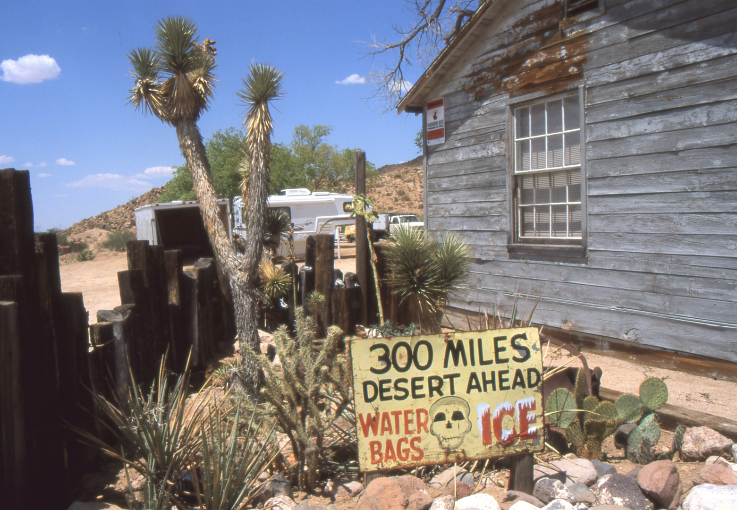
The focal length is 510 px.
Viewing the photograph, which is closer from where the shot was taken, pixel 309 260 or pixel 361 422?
pixel 361 422

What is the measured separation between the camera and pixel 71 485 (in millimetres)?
3117

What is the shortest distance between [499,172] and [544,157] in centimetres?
65

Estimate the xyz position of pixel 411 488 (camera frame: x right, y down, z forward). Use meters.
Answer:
(0.25, 1.35, 2.94)

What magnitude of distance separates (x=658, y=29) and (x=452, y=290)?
11.1 ft

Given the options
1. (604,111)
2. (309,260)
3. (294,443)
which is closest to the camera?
(294,443)

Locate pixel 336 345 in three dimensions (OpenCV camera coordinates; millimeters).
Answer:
(-227, 639, 3570)

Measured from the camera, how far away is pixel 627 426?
140 inches

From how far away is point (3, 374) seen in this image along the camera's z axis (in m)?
2.45

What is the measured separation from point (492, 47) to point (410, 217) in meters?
18.3

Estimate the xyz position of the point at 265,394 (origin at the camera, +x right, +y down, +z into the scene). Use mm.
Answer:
(-650, 881, 3191)

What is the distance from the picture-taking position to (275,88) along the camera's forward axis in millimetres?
6066

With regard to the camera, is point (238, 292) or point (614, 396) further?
point (238, 292)

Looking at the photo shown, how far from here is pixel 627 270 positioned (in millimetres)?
5480

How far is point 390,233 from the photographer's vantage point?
5.65 metres

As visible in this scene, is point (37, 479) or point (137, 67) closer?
point (37, 479)

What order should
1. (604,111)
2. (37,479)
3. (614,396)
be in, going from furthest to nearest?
1. (604,111)
2. (614,396)
3. (37,479)

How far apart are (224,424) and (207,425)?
0.44 feet

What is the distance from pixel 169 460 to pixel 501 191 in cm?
516

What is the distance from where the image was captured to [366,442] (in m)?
2.94

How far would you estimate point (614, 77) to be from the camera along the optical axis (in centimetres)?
551

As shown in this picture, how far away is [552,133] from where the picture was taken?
6207 mm

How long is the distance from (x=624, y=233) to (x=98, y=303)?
446 inches
